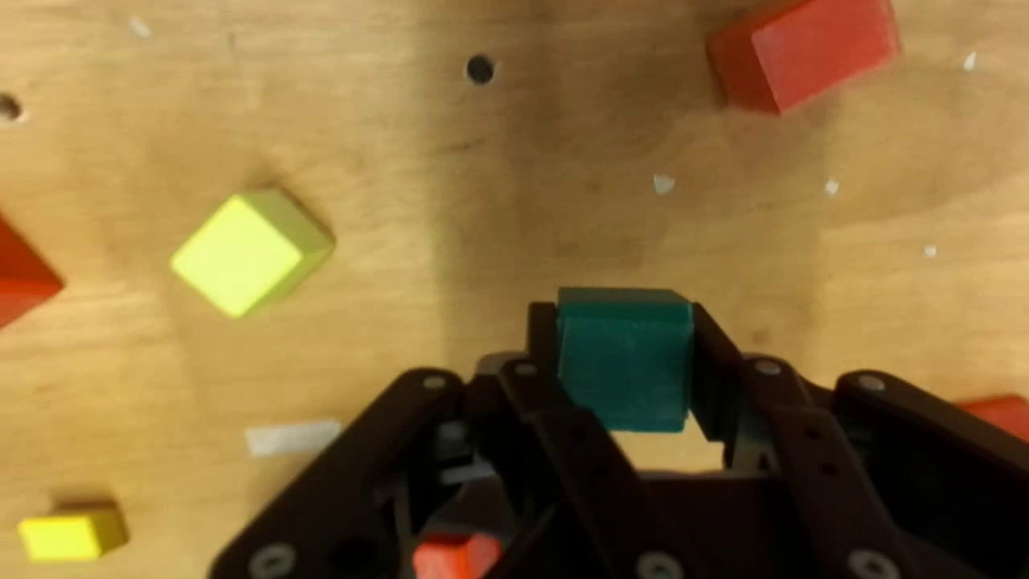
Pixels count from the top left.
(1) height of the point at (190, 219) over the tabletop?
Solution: Approx. 0.0 inches.
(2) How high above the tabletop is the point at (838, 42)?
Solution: Approx. 1.5 inches.
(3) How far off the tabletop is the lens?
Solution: Approx. 8.3 inches.
